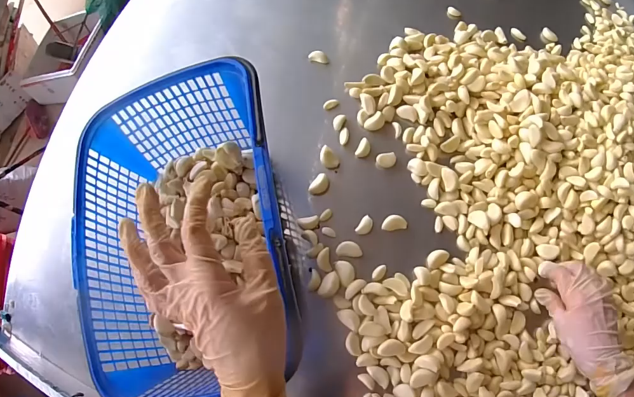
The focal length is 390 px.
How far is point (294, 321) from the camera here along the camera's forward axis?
0.302 metres

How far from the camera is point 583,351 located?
31.1 cm

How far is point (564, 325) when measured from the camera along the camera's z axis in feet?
1.129

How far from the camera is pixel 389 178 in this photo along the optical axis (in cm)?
50.6

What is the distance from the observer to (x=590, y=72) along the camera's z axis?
0.476 m

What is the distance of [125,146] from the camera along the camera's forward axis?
463 mm

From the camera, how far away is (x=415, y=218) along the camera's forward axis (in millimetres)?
485

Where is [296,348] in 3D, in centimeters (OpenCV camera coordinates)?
(-2.0, 11.8, 30.0)

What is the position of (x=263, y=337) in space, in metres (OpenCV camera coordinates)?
(-0.038, 0.088, 0.245)

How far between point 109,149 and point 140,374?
0.868 feet

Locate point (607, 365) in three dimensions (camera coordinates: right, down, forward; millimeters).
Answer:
(288, 170, 288)

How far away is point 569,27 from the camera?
0.571m

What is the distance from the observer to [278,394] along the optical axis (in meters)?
0.246

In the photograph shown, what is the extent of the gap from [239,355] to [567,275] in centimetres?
35.1
